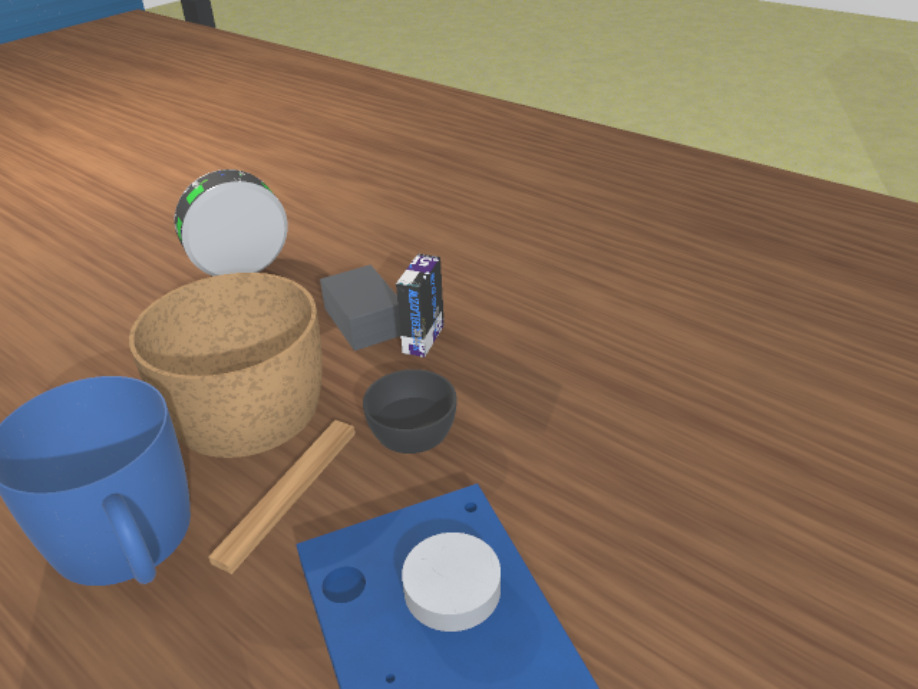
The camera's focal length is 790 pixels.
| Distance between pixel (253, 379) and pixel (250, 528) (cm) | 8.3 cm |
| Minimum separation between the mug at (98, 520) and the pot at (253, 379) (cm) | 1.4 cm |
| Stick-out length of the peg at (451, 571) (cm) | 1.3 cm |
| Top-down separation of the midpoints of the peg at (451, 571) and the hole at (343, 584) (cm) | 5.4 cm |
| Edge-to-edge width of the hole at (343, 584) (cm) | 2.2 cm |
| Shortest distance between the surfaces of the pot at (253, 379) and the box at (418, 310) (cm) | 5.9 cm |
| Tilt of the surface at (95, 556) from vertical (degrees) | 5° |
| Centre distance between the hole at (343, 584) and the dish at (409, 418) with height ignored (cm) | 13.4 cm |
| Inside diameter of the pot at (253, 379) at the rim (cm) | 10.7 cm |
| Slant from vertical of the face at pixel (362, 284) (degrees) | 90° |
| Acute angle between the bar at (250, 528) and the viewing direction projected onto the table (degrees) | 29° |
